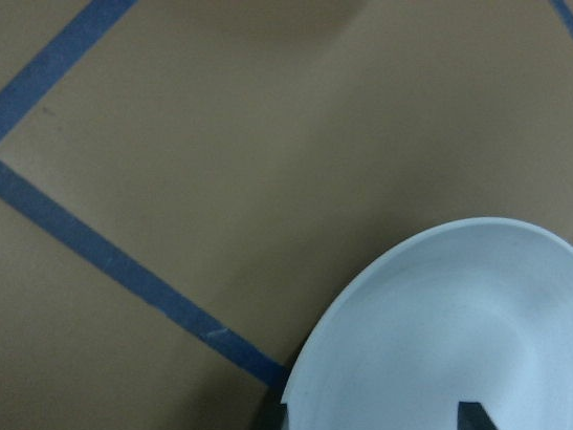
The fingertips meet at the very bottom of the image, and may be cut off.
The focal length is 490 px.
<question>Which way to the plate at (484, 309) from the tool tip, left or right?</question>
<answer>Confirmed: right.</answer>
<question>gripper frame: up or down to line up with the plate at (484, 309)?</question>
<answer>Move the gripper up.</answer>
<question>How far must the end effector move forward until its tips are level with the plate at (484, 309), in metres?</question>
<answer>Estimated 0.084 metres.</answer>
